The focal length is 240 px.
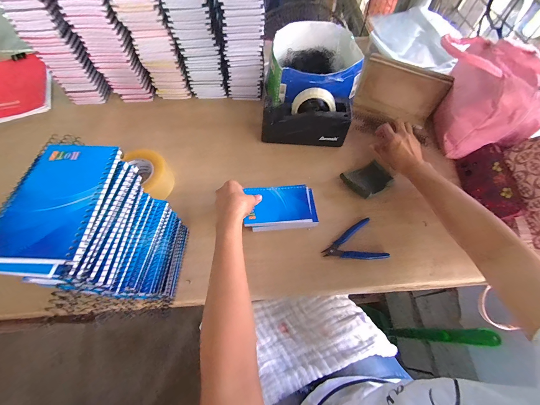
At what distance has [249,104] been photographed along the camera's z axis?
680mm

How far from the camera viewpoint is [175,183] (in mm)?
556

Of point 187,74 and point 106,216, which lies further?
point 187,74

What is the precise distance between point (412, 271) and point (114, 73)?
0.848 m

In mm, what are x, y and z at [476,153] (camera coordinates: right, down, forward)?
(464, -110, 539)

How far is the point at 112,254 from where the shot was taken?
0.894 feet

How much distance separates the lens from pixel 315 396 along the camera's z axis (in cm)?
43.8

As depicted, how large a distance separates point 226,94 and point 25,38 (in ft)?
1.511

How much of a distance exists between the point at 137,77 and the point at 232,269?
610mm

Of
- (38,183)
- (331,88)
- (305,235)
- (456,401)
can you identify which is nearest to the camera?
(456,401)

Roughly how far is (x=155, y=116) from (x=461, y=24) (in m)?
1.007

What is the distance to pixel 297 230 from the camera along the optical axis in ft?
1.618

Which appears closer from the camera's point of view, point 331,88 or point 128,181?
point 128,181

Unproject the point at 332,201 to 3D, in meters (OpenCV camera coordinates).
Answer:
(0.136, -0.002, 0.518)

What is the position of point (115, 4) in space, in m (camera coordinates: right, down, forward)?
(-0.321, -0.412, 0.498)

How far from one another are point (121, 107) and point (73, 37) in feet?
0.585

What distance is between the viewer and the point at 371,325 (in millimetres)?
552

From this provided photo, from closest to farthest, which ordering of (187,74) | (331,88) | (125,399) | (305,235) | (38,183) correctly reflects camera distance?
(38,183) < (305,235) < (331,88) < (187,74) < (125,399)

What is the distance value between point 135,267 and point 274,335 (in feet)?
1.316

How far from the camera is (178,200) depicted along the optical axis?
1.752ft

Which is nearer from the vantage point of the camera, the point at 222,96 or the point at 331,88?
the point at 331,88

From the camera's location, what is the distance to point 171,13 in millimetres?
515

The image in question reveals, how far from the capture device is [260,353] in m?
0.544
